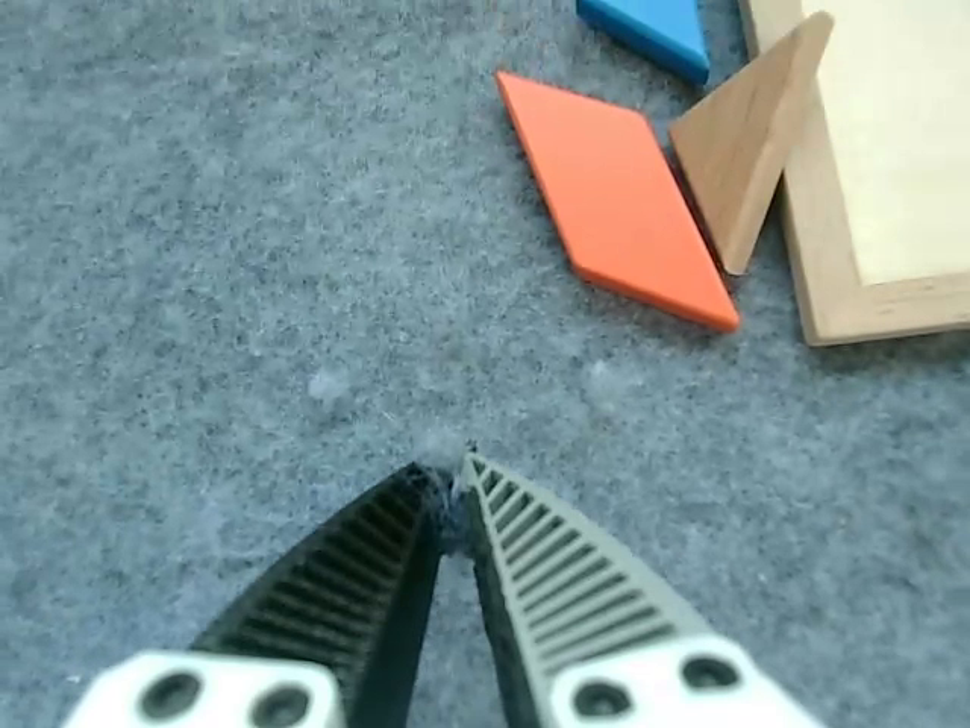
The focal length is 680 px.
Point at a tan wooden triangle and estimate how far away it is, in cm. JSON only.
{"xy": [750, 137], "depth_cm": 13.4}
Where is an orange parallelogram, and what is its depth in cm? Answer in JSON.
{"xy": [614, 188], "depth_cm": 14.3}
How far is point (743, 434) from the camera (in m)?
0.14
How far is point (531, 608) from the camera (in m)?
0.09
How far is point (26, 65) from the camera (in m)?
0.19
